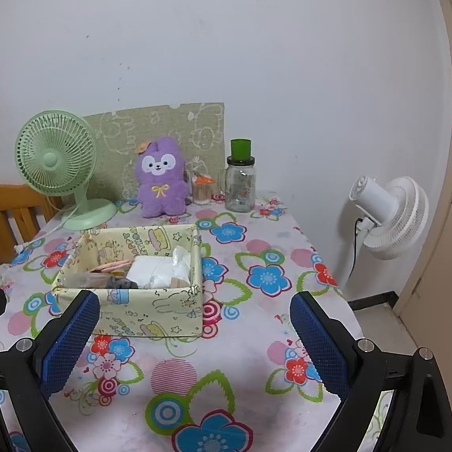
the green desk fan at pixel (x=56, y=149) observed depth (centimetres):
46
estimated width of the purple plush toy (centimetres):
12
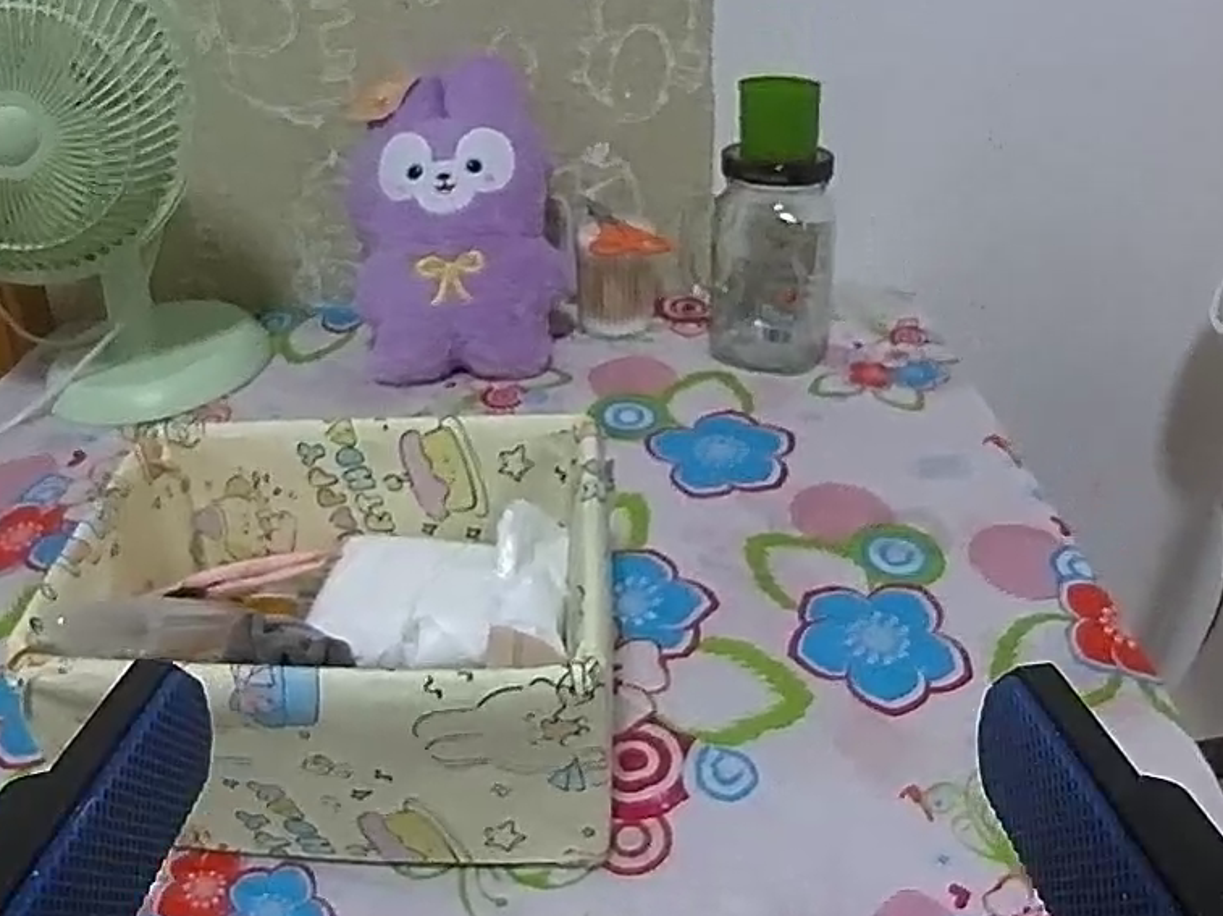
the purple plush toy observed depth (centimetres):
62
